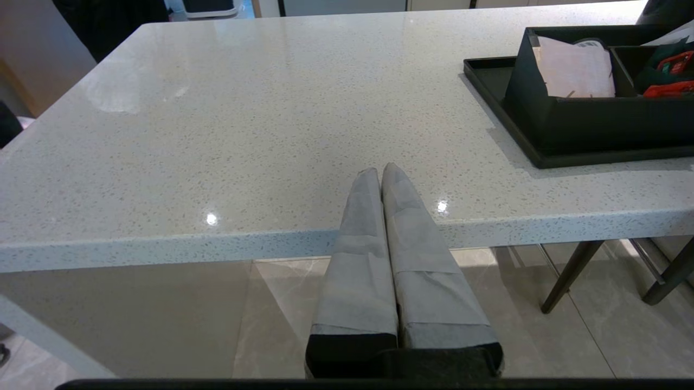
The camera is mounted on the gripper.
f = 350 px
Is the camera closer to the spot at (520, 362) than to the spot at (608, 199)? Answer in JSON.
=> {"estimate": false}
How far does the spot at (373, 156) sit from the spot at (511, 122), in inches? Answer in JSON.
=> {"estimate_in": 6.6}
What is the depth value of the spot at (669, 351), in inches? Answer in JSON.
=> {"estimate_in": 41.4}
